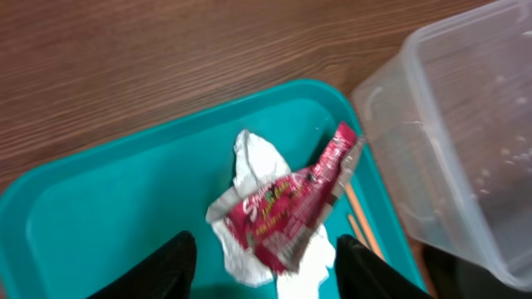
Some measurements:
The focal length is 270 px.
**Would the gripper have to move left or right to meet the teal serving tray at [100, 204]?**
left

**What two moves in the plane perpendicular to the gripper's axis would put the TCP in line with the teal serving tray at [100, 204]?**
left 13.4 cm, down 6.4 cm

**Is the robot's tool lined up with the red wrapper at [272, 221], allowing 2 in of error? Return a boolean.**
false

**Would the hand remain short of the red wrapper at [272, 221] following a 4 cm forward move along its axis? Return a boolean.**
true

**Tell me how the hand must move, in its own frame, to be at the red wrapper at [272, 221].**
right 0.5 cm, down 6.7 cm, forward 9.0 cm

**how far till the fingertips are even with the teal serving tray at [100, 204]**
10.5 cm

